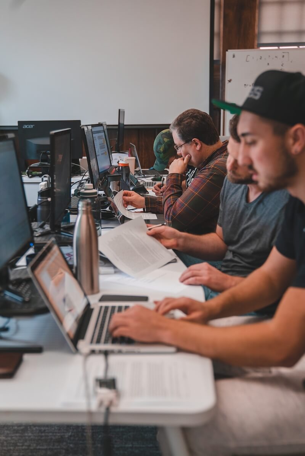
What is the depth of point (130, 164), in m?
3.424
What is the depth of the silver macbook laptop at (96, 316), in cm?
92.8
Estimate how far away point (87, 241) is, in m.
1.171
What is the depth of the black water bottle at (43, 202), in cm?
170.1
